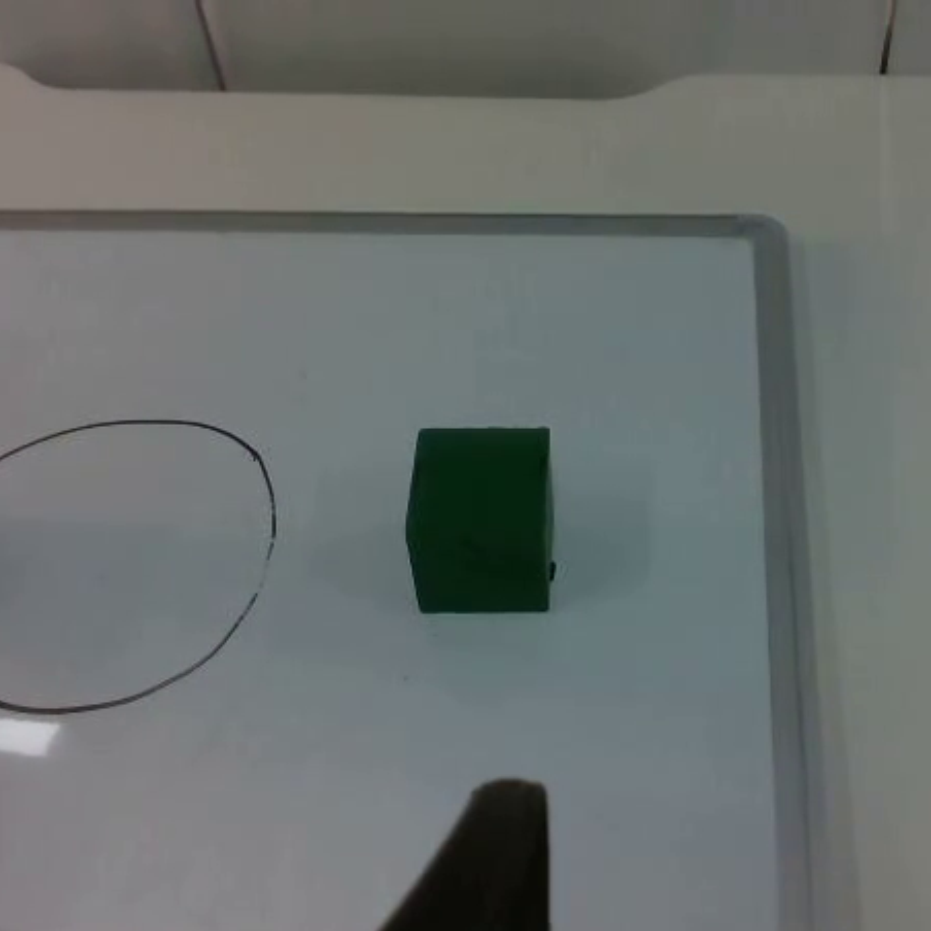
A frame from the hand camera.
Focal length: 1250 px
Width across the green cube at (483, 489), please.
Approximately 50 mm

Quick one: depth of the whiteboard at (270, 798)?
Approximately 426 mm

